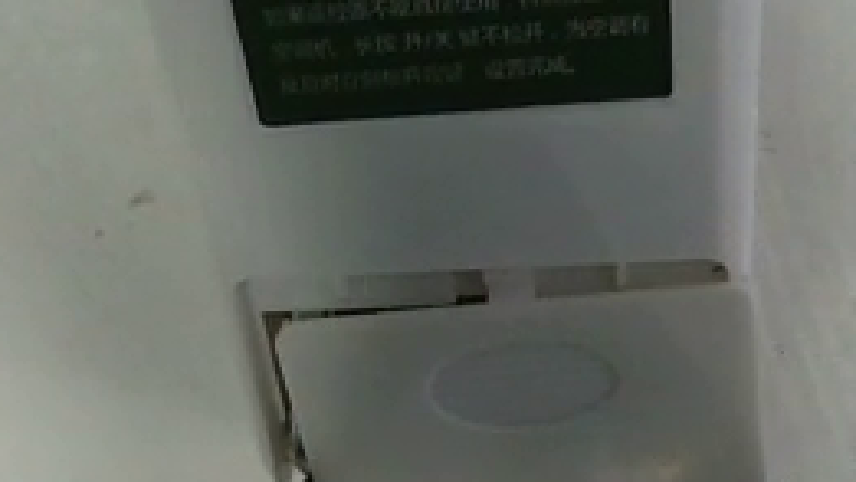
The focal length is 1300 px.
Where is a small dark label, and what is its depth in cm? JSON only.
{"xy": [526, 11], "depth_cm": 11.0}
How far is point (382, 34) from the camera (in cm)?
11.1
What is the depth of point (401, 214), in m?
0.122
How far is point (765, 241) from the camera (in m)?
0.144
